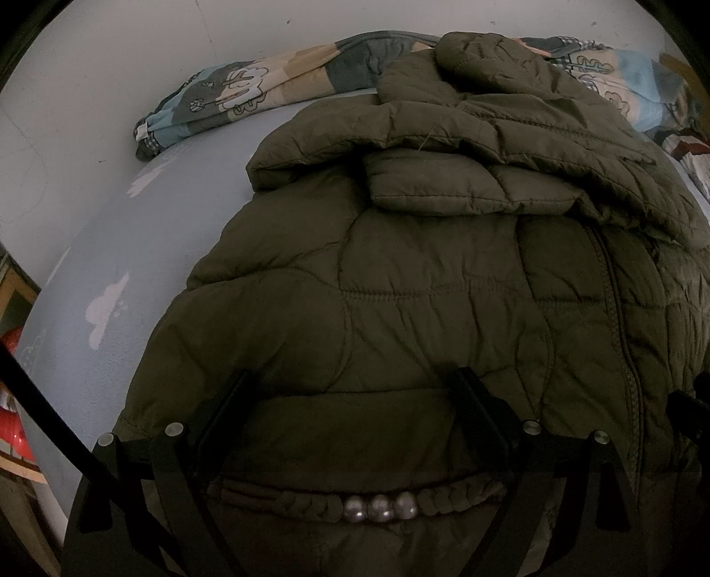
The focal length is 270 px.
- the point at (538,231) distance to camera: 126 millimetres
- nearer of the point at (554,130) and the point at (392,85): the point at (554,130)
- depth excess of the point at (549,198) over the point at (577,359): 32 millimetres
